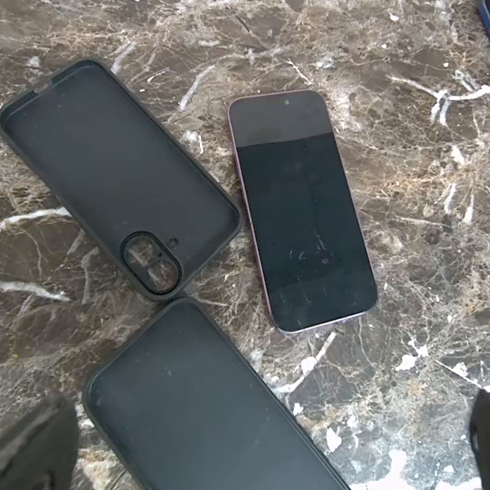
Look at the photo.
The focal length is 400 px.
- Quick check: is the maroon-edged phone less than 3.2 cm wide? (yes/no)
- No.
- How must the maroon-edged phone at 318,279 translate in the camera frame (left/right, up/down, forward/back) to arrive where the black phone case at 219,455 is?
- Left 5.6 cm, down 8.0 cm and back 3.4 cm.
